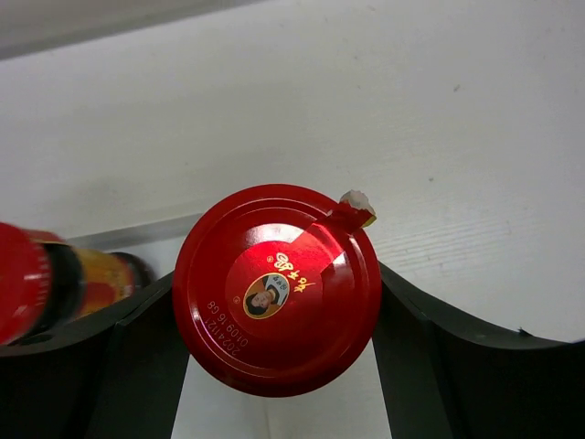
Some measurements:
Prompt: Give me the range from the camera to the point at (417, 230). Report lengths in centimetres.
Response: 29.5 cm.

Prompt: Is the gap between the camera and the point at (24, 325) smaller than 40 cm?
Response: Yes.

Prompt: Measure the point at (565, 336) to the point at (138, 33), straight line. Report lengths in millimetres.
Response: 475 mm.

